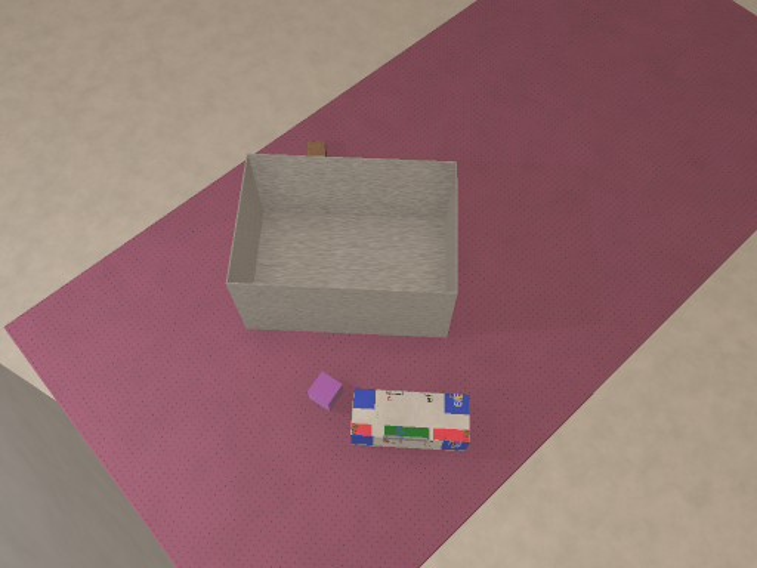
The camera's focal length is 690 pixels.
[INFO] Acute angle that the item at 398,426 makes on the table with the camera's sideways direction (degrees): 3°
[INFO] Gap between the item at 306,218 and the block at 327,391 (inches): 2.9 inches
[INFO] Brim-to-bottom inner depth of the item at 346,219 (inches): 6.2 inches
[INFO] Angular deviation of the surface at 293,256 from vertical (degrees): 90°
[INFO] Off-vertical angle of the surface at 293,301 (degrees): 0°
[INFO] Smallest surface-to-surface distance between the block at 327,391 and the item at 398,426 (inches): 0.8 inches
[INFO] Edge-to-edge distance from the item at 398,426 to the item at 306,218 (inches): 4.1 inches
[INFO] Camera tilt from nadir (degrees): 26°
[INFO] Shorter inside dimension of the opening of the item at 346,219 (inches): 8.2 inches
